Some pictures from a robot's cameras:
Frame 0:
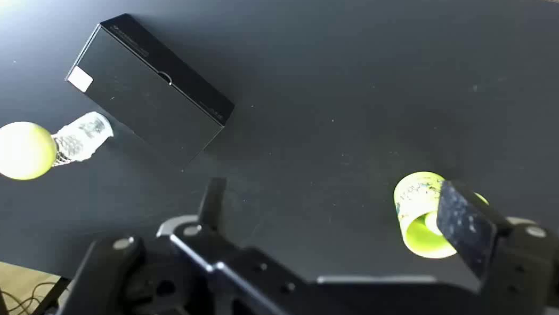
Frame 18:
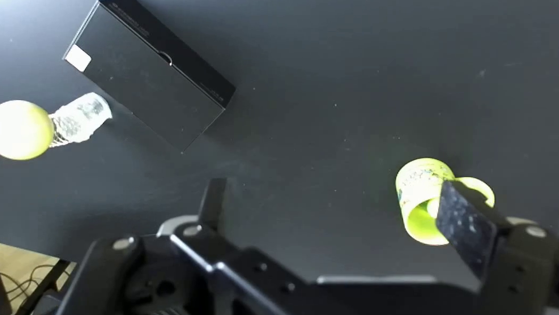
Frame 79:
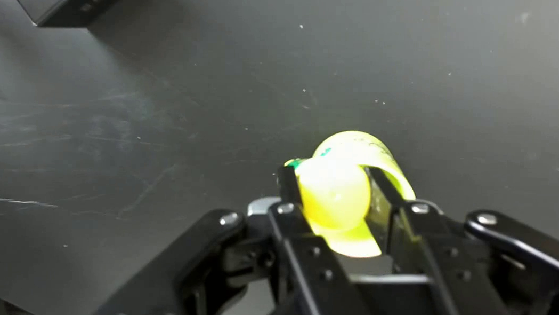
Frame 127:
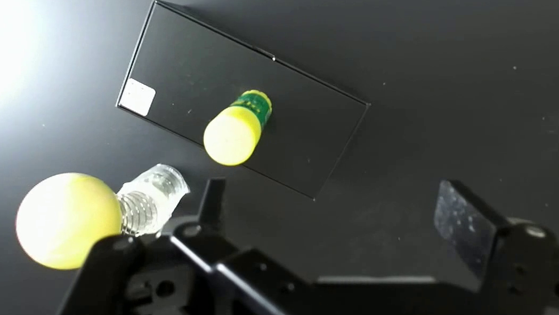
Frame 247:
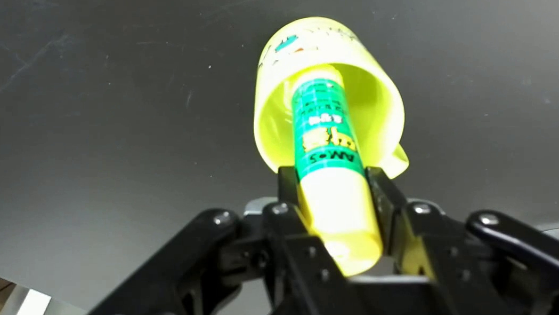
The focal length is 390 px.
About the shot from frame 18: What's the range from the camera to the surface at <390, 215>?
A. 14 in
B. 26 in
B.
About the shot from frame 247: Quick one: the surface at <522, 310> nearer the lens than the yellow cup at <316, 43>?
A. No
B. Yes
B.
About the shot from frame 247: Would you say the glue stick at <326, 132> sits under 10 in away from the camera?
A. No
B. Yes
B.
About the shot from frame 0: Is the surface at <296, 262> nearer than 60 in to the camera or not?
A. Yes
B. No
A.
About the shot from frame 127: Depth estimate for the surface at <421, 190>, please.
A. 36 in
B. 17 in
B.
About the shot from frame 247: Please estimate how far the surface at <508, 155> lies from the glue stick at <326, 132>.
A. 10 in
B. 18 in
A.
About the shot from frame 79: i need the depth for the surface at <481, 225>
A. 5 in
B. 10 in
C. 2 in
A.
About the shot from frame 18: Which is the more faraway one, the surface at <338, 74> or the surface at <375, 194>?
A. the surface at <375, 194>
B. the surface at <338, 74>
A.
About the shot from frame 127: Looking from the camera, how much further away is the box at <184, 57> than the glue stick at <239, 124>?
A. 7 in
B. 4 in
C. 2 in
B.
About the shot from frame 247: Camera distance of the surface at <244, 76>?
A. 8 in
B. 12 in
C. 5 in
B.
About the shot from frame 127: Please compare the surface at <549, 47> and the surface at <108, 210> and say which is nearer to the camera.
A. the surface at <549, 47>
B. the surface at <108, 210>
B.
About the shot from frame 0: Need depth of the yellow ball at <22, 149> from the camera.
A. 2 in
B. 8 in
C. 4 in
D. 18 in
D.
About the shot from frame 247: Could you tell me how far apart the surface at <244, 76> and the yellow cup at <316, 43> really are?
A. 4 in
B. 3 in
A.
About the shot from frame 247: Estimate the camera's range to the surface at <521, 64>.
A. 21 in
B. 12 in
B.
